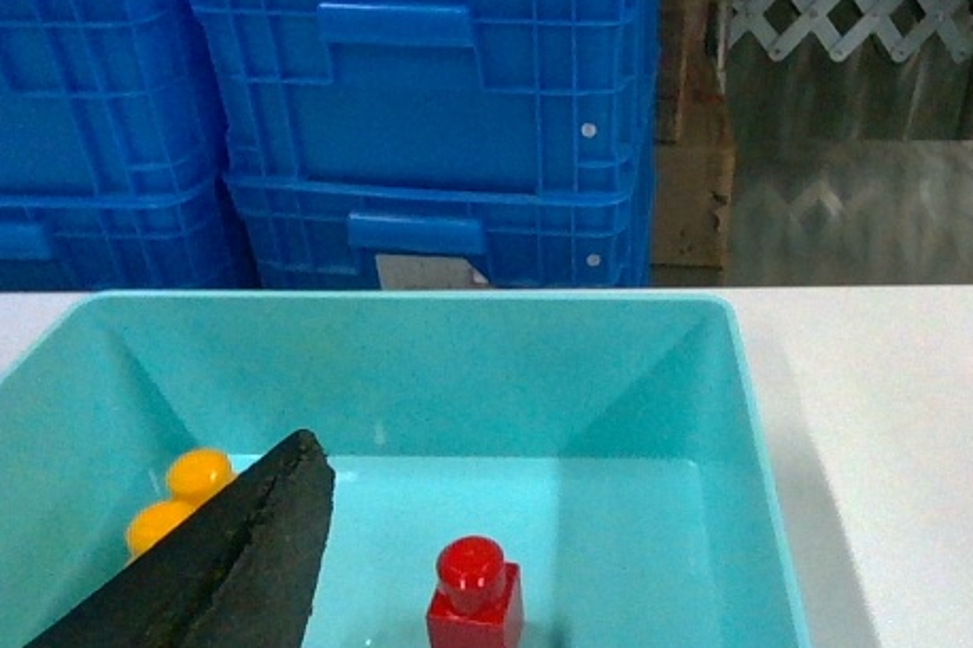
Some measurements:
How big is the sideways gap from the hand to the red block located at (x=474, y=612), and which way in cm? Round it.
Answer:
Close to 6 cm left.
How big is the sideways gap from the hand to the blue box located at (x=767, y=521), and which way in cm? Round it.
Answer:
Close to 4 cm right.
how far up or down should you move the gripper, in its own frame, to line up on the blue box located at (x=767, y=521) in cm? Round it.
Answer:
Approximately 15 cm down.
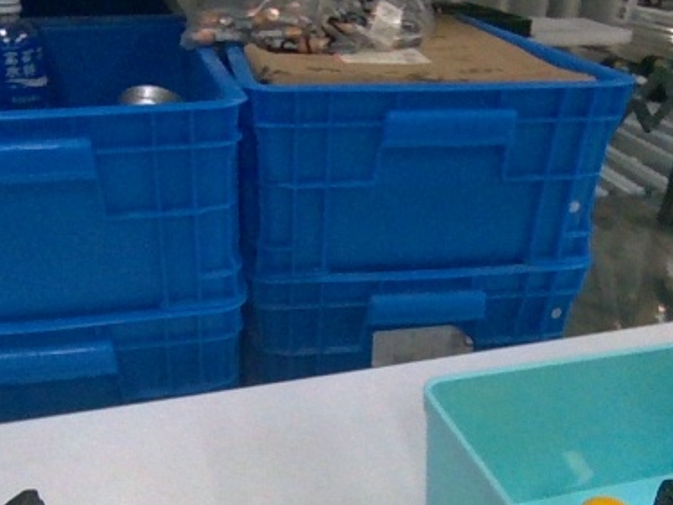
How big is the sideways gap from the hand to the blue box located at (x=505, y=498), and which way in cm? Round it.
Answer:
Close to 8 cm right.
